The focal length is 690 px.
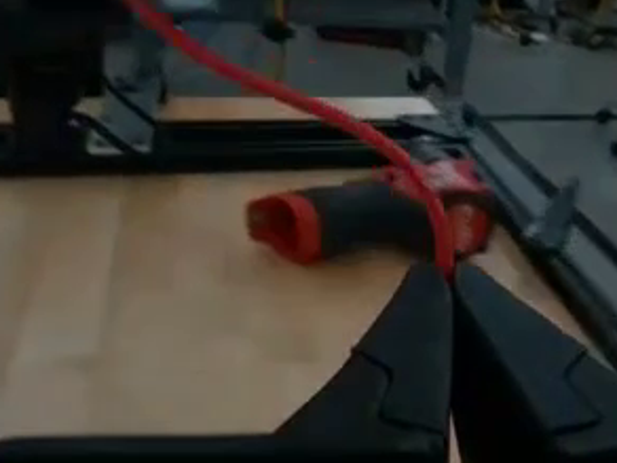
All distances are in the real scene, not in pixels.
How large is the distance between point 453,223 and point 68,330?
251 millimetres

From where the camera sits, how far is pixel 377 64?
3.266m

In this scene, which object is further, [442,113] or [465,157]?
[442,113]

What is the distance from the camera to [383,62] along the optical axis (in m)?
3.305

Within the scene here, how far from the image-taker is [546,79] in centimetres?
332.9

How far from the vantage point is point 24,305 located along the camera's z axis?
17.44 inches

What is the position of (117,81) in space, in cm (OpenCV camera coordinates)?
(-18.8, -15.0, 69.5)

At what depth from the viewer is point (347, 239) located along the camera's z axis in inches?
19.12

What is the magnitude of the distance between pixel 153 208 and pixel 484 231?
257mm

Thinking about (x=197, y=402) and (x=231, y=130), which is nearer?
(x=197, y=402)

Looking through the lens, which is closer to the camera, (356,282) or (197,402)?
(197,402)

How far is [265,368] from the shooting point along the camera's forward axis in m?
0.403

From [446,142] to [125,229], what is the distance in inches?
11.62

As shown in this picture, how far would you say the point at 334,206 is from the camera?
48.1 cm

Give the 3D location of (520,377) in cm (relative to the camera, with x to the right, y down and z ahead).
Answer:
(2.1, 1.4, 6.7)

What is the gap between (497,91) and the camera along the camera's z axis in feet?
10.287

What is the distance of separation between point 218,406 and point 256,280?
115 millimetres

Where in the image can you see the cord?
(208, 60)
